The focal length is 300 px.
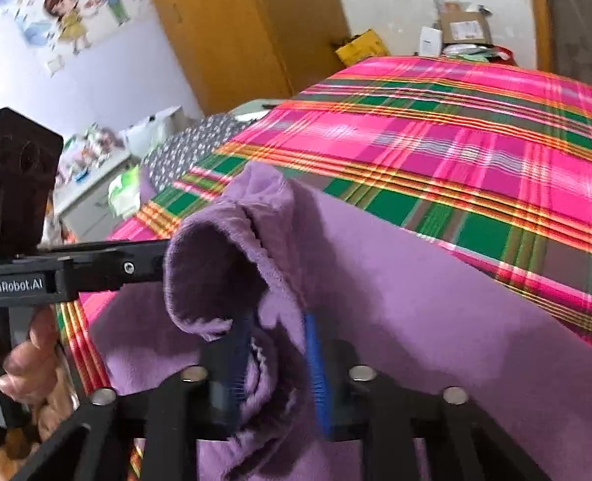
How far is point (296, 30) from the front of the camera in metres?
1.046

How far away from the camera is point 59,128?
1138 mm

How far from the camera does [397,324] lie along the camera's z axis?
0.150 meters

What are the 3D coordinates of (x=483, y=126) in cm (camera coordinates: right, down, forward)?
(20.5, -12.2, 26.9)

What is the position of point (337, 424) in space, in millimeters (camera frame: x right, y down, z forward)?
(11, 46, 66)

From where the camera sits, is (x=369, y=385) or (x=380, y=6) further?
(x=380, y=6)

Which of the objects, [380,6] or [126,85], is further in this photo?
[126,85]

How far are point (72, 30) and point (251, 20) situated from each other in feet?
3.371

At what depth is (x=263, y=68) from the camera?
3.616 feet

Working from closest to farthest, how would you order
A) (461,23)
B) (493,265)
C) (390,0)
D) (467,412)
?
(467,412) < (493,265) < (461,23) < (390,0)

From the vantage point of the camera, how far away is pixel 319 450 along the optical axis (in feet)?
0.373

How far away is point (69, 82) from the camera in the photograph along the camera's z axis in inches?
43.03

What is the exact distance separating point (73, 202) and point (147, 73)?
898mm

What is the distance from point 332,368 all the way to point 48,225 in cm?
136.8

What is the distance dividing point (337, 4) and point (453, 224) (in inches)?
60.63

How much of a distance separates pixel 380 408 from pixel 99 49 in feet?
6.071

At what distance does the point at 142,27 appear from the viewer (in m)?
1.253

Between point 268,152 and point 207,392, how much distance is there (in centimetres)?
31.7

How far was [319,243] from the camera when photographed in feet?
0.656

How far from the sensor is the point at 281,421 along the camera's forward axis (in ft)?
0.391

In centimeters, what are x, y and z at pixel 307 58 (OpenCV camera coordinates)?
(5.7, -77.1, 113.3)

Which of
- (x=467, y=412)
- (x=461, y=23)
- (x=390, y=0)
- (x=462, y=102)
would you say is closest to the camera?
(x=467, y=412)

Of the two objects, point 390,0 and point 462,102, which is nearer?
point 462,102
